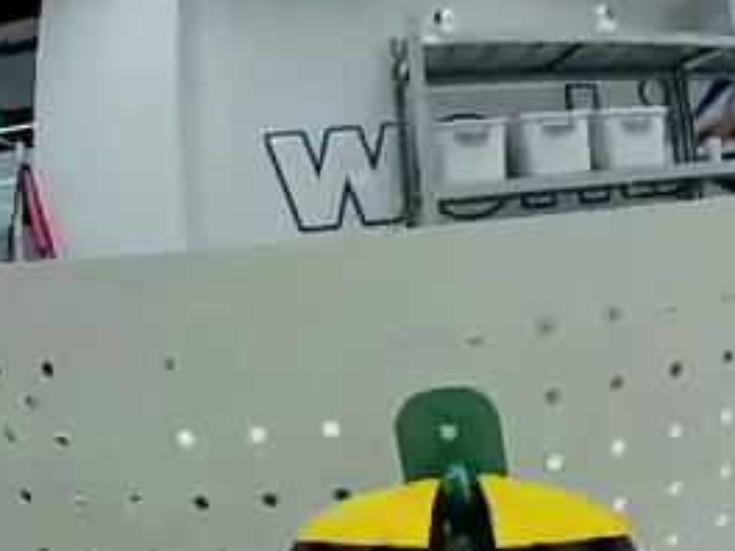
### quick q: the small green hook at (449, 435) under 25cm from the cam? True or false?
true

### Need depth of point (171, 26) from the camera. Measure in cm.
226.9

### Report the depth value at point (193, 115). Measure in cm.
255.4

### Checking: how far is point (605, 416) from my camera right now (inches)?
8.0

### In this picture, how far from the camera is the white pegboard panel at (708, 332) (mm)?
203

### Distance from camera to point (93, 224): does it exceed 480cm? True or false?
false

